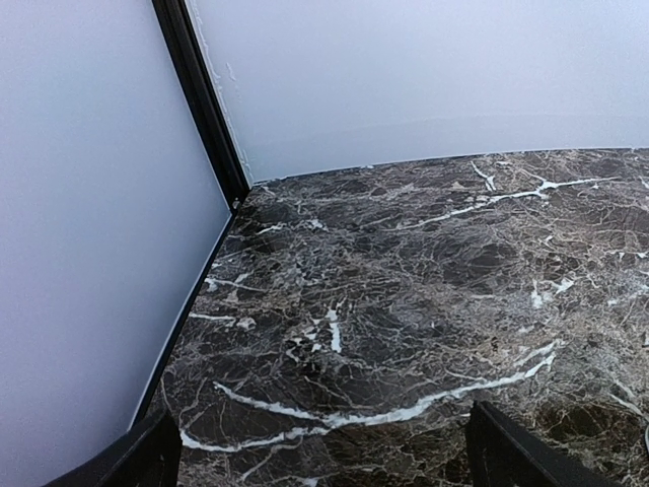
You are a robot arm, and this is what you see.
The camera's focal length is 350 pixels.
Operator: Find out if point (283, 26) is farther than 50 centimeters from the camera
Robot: no
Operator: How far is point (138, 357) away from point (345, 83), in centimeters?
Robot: Roughly 37.1 centimeters in a straight line.
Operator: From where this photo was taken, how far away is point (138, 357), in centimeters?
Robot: Roughly 25.2 centimeters.
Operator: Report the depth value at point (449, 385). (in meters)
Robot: Roughly 0.186 meters.
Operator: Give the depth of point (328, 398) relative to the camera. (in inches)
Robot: Looks like 7.9 inches.
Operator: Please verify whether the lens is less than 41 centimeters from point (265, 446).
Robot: yes
